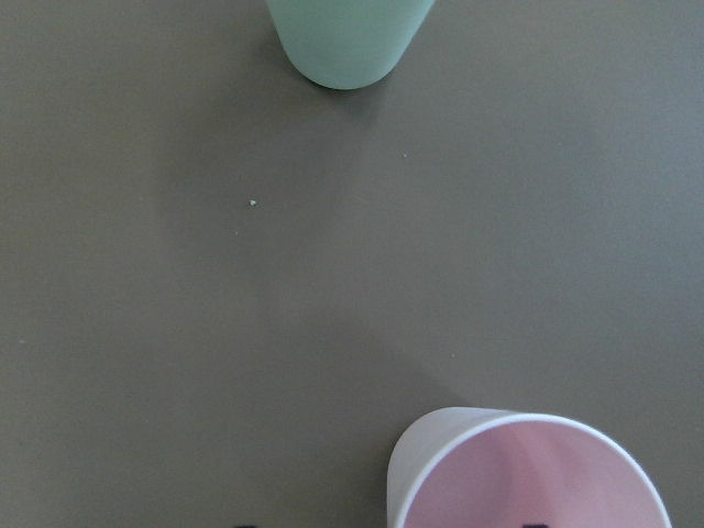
How far from the camera would you say the surface at (631, 394) is? Roughly is fine. Approx. 9 inches
does the camera sit more than 5 inches from the surface at (699, 102)
Answer yes or no. Yes
What's the distance to the surface at (614, 279) from the camera position? Roughly is fine. Approx. 9 inches
Taking 5 inches as the threshold, is the surface at (317, 286) beyond it from the camera? Answer yes or no. Yes
Say the depth of the surface at (146, 475). Roughly is fine. Approx. 8 inches
distance camera the surface at (541, 210)
Roughly is fine. Approx. 9 inches
Distance of the surface at (541, 210) relative to the surface at (146, 475)? Roughly is fine. Approx. 8 inches
how far is the surface at (699, 102) from the surface at (174, 298) in real life
Roughly is fine. Approx. 10 inches
